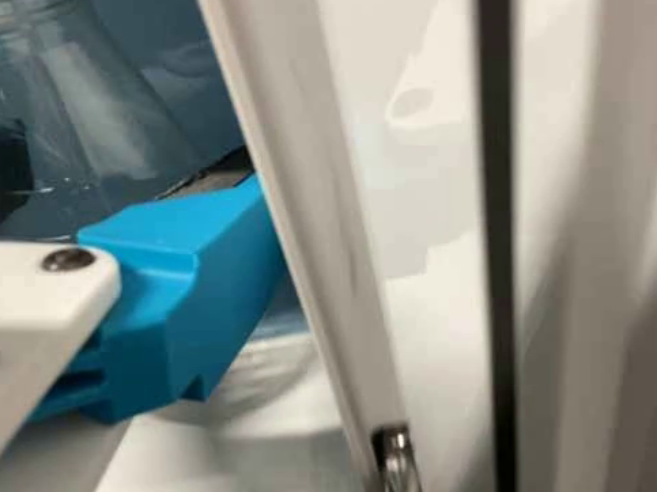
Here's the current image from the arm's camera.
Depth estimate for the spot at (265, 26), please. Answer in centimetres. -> 7.5
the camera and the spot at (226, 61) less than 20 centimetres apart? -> Yes.
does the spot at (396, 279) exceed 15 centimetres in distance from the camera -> No.
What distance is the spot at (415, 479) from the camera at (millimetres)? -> 129
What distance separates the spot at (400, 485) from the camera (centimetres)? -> 13.0
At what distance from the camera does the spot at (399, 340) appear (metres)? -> 0.099
